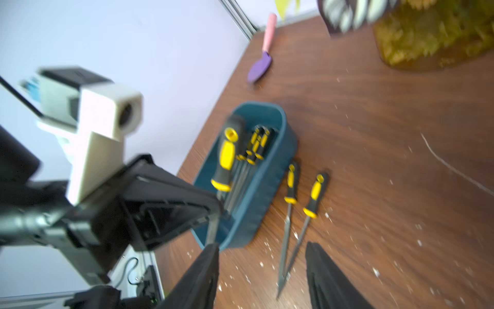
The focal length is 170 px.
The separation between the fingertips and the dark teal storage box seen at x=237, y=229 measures 16.3 centimetres.
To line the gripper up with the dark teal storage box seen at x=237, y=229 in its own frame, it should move 2.8 centimetres left and 11.1 centimetres down.
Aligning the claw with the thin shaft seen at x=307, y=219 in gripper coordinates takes 7.3 centimetres right and 10.1 centimetres down.
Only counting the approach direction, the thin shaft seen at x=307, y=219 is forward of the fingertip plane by 12.5 centimetres.
